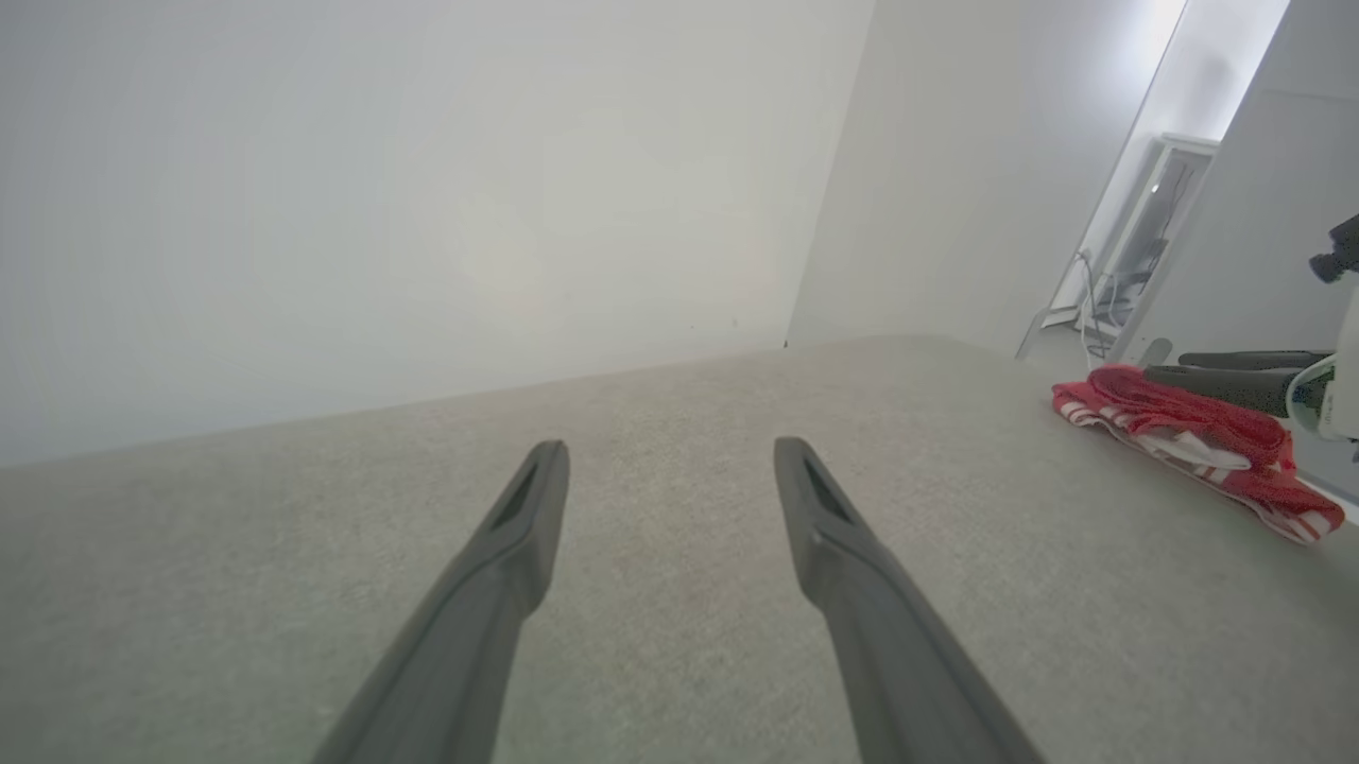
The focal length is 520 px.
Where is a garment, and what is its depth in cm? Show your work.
Location: (1215, 438)
Opposite edges: (1188, 473), (1225, 403)
Size in the image = √((1225 - 1188)² + (473 - 403)²) = 79 px
Physical size ≈ 5.2 cm
Depth = focal length · physical size / size in the image = 520 · 5.2 / 79 = 34.2 cm
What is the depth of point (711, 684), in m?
0.161
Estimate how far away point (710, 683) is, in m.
0.161
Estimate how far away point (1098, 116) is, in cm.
96.5
